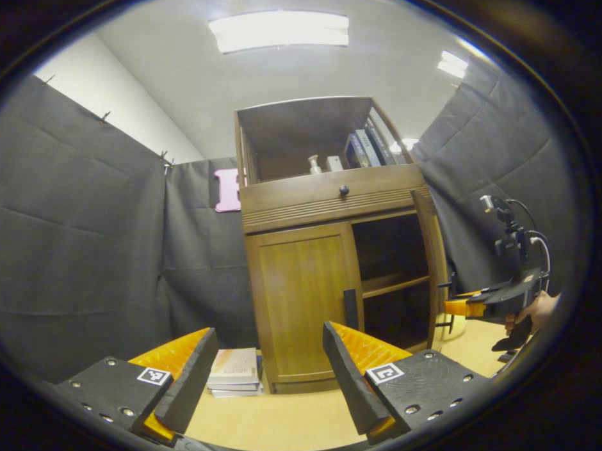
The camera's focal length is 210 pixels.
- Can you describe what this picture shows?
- A fisheye view from a gripper facing a wooden cabinet with one side of its lower part open, surrounded by dark cloth screens, with another gripper-like device held by a hand on the right.
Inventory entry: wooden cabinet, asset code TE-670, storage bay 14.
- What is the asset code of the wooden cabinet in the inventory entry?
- The asset code is TE-670.
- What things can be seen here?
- A wooden cabinet, books, a small white bottle, a pink object, dark cloth screens, ceiling lights, gripper jaws and a hand holding a device.
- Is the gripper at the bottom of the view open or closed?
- It is open.
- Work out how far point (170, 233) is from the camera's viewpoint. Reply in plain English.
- Point (170, 233) sits 1.032 meters from the camera.
